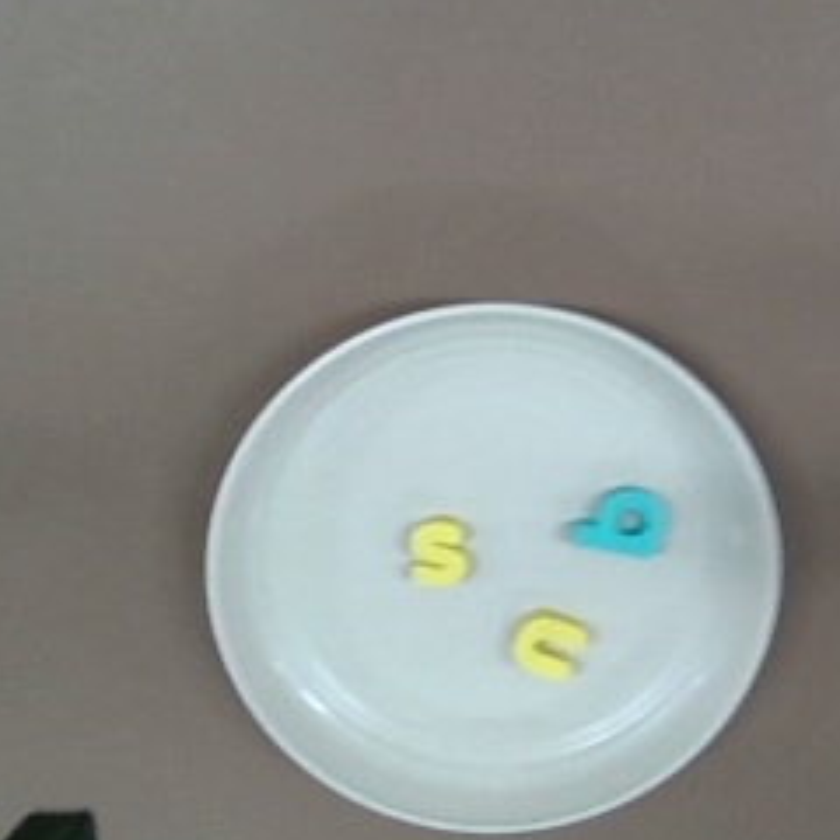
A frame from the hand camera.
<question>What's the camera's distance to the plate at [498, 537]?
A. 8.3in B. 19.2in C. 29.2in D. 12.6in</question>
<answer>B</answer>
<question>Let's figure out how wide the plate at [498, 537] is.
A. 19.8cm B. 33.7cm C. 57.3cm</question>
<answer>A</answer>
